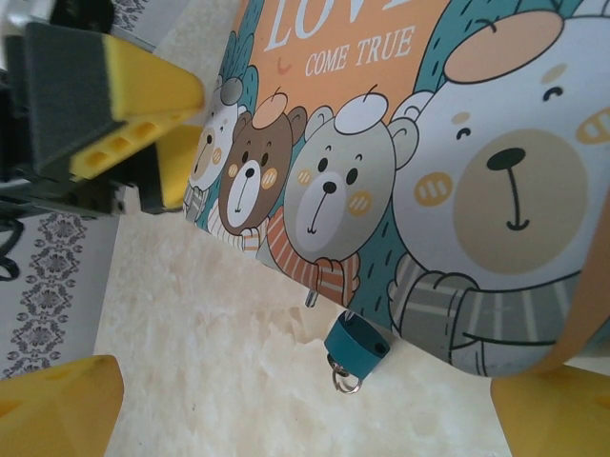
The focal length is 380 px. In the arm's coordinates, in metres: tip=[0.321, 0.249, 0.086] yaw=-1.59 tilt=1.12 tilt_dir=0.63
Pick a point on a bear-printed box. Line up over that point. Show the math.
Bear-printed box: pixel (403, 154)
Where the gripper would land: (464, 371)
Gap right in the image ≈ 0.033 m (as if seen from straight overhead; perspective puts the point's pixel left of the landing spot)
Gap up in the image ≈ 0.048 m
Image right, in the arm's axes = (cos(yaw), sin(yaw)) = (cos(-1.59), sin(-1.59)) = (-0.019, -1.000)
Image up, in the arm's axes = (-sin(yaw), cos(yaw)) = (1.000, -0.019)
Move = gap right × image right + gap up × image up = 0.033 × (-0.019, -1.000) + 0.048 × (1.000, -0.019) = (0.047, -0.034) m
Target = tip + move = (0.321, 0.249) + (0.047, -0.034) = (0.368, 0.215) m
Distance to move = √(0.047² + (-0.034)²) = 0.058 m
Lined up before the move (within 0.02 m)? 0.058 ≥ 0.02, so no
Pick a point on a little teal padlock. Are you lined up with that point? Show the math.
Little teal padlock: pixel (355, 345)
Where the gripper would land: (464, 371)
Gap right in the image ≈ -0.036 m
Gap up in the image ≈ 0.010 m
Image right, in the arm's axes = (cos(yaw), sin(yaw)) = (cos(-1.59), sin(-1.59)) = (-0.019, -1.000)
Image up, in the arm's axes = (-sin(yaw), cos(yaw)) = (1.000, -0.019)
Move = gap right × image right + gap up × image up = -0.036 × (-0.019, -1.000) + 0.010 × (1.000, -0.019) = (0.011, 0.036) m
Target = tip + move = (0.321, 0.249) + (0.011, 0.036) = (0.332, 0.285) m
Distance to move = √(0.011² + 0.036²) = 0.038 m
Lined up (within 0.02 m)? 0.038 ≥ 0.02, so no
